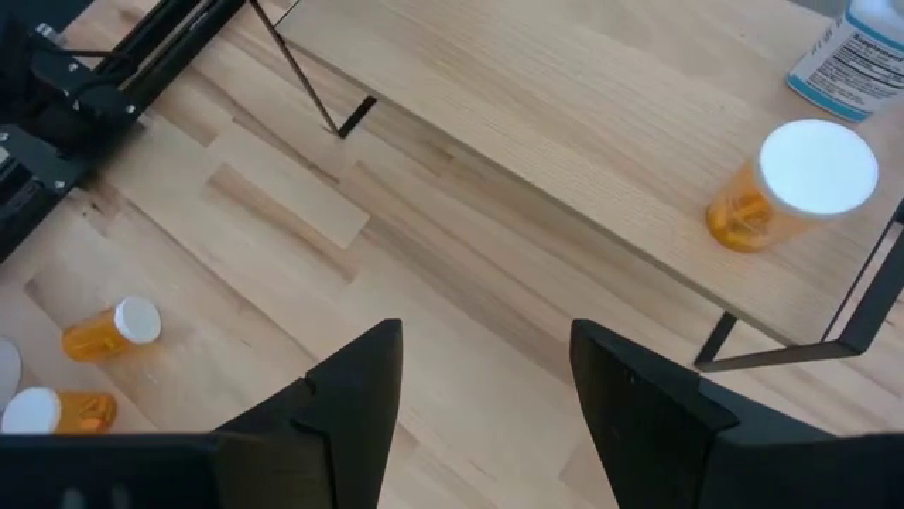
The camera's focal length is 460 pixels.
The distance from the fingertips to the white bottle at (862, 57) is 267 mm.
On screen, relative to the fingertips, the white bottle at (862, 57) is higher.
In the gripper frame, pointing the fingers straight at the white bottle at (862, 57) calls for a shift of 202 mm right and 70 mm up.
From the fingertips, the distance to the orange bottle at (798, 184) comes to 170 mm.
